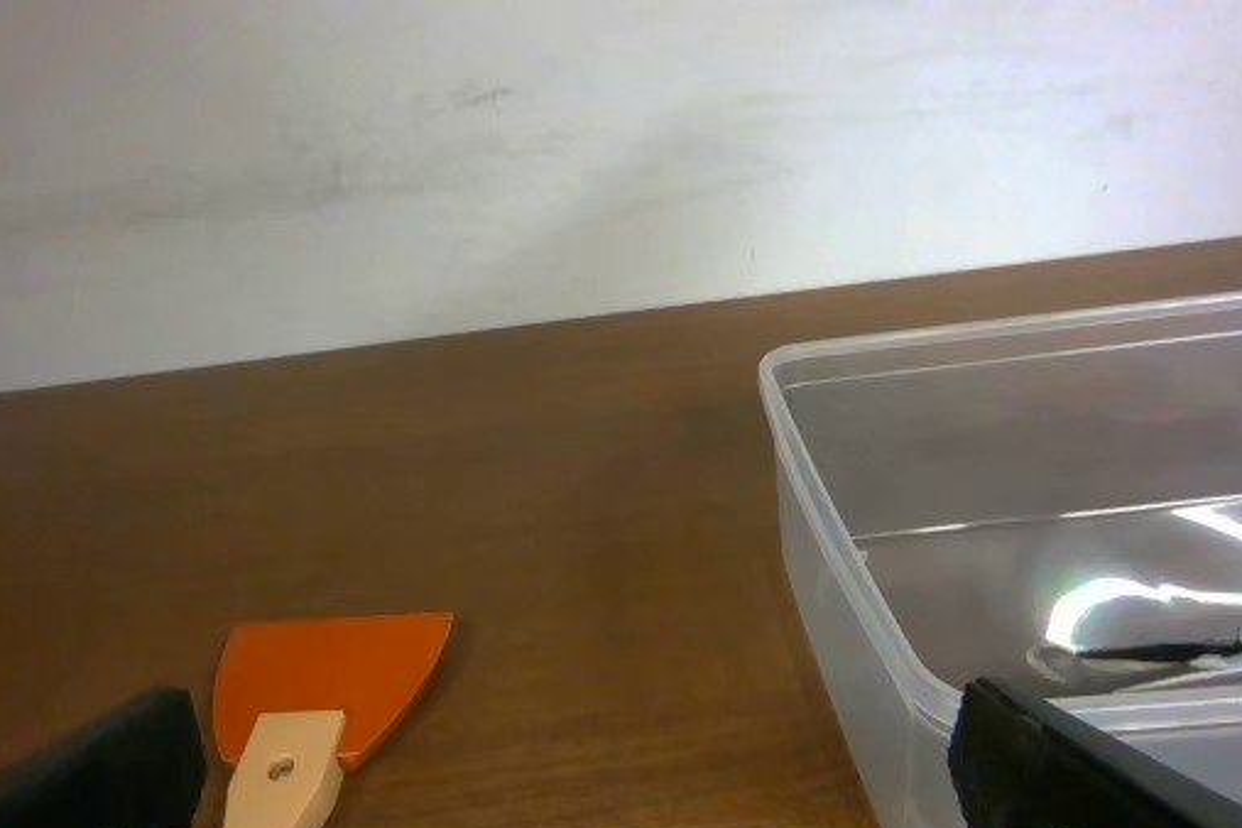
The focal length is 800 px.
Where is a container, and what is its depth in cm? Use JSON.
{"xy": [1074, 476], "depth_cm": 35.1}
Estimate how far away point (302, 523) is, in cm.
43.1
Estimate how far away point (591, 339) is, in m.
0.58
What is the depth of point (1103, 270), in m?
0.58
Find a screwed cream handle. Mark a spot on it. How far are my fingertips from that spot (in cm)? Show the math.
Where the fingertips would meet: pixel (575, 725), depth ≈ 9.5 cm
Screwed cream handle: pixel (282, 787), depth ≈ 27.0 cm
Forward = object depth − fingertip depth = 27.0 − 9.5 = 17.5 cm
Right of the fingertips ≈ -10.2 cm
Down from the fingertips ≈ 8.4 cm
Distance = √(forward² + right² + down²) = √(17.5² + (-10.2)² + 8.4²) = 21.9 cm
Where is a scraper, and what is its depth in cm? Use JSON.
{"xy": [322, 677], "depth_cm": 31.3}
